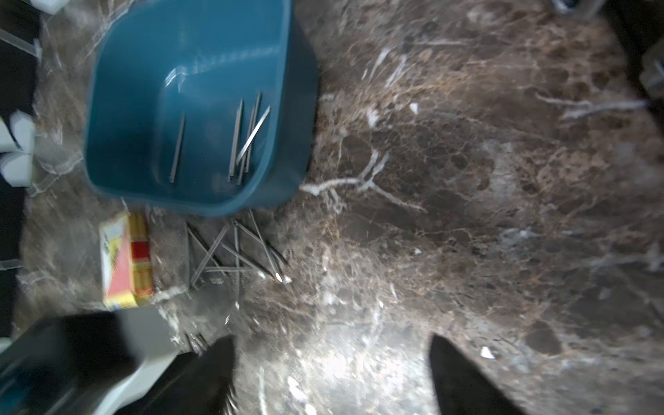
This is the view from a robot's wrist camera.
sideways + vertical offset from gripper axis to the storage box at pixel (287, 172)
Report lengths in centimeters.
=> It's 3 cm left and 4 cm up in the gripper's frame.
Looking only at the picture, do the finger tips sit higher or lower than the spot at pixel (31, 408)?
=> The finger tips are higher in the picture.
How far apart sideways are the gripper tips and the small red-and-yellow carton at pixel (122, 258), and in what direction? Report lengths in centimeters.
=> Maybe 25 cm left.
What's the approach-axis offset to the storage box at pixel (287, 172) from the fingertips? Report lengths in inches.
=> Approx. 4 in.
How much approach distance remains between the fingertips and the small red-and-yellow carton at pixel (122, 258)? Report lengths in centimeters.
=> Estimated 16 cm.
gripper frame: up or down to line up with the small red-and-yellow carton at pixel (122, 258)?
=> Move the gripper down.
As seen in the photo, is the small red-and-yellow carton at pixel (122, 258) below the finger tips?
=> No.
